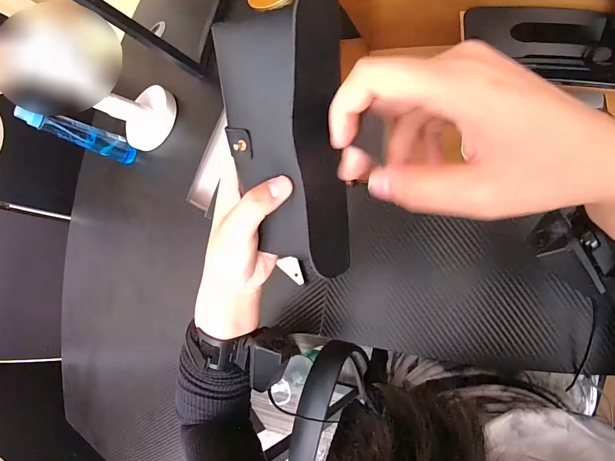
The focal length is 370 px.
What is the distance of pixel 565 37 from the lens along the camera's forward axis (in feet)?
0.858

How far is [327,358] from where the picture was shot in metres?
0.519

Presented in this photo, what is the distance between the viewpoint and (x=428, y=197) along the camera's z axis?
0.134 m

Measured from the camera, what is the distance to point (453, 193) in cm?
12.8

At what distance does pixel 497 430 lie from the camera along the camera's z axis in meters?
0.191

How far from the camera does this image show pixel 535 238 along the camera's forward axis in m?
0.174

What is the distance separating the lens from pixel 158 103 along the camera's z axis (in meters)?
0.500

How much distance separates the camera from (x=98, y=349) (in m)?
0.542

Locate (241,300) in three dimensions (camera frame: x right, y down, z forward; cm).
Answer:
(-5.1, 5.4, 27.4)

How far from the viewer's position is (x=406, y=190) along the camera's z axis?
0.454 ft
